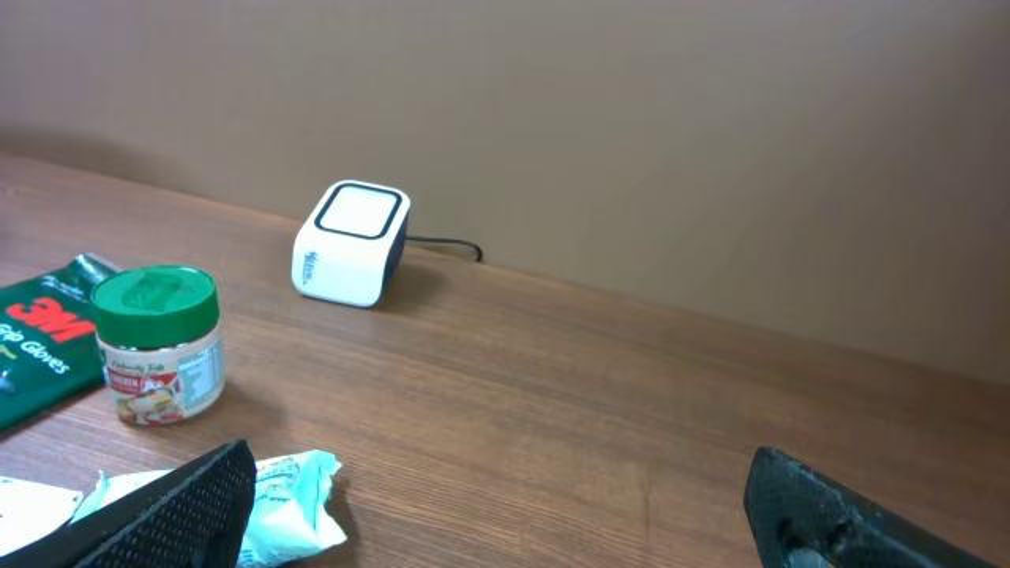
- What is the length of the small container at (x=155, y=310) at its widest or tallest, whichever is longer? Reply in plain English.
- The longest visible dimension of the small container at (x=155, y=310) is 3.9 inches.
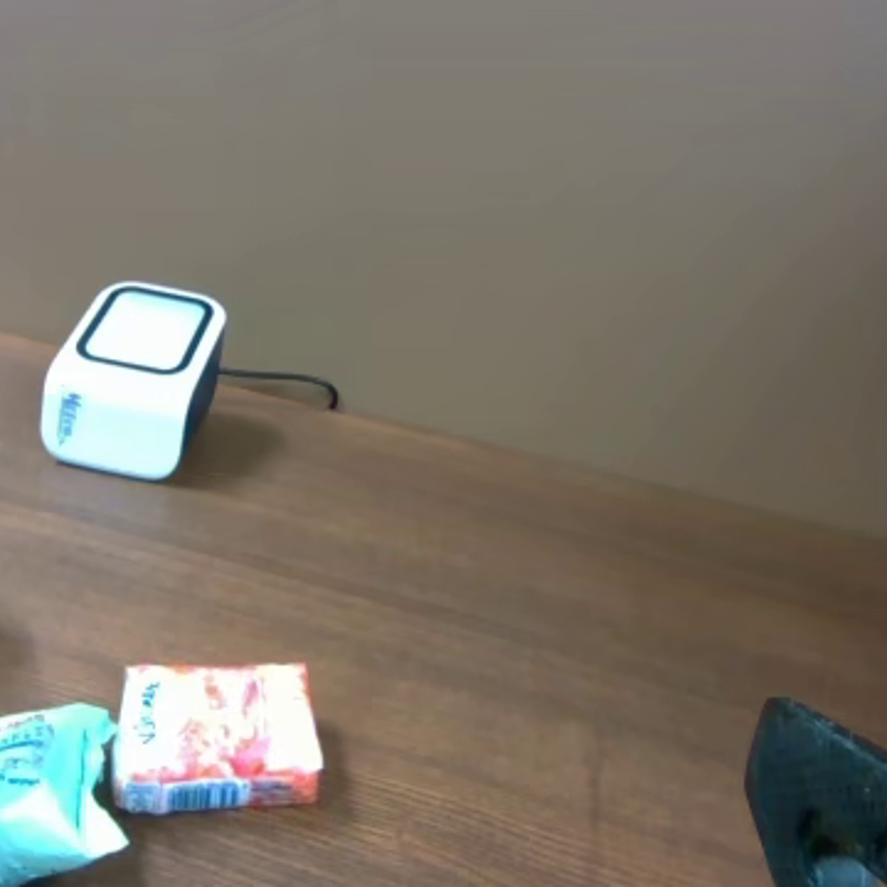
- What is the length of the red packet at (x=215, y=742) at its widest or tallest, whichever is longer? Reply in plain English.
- The longest visible dimension of the red packet at (x=215, y=742) is 2.8 inches.
